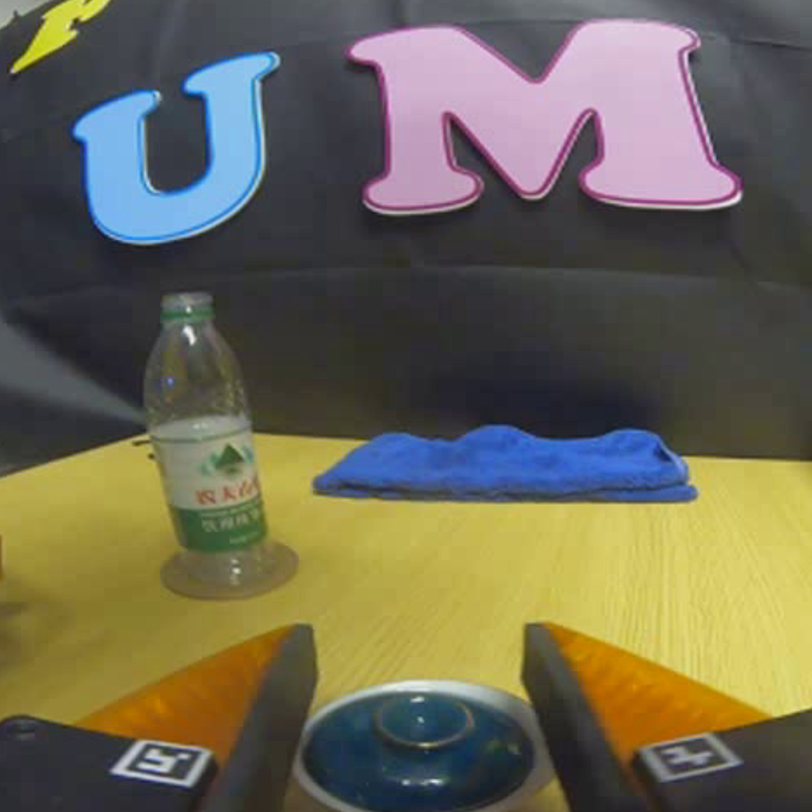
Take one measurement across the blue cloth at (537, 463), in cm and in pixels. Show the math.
Actual size ≈ 35.2 cm
Edges: (340, 461), (684, 465)
Size in the image = √((684 - 340)² + (465 - 461)²) = 344 px
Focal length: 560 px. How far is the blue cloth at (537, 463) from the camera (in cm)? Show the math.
Distance from the camera = focal length × actual size / size in the image = 560 × 35.2 / 344 = 57.3 cm
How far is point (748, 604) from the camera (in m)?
0.295
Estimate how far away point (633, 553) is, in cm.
38.6
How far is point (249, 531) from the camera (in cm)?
37.1
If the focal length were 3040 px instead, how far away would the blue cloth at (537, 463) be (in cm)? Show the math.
Distance from the camera = focal length × actual size / size in the image = 3040 × 35.2 / 344 = 311.1 cm
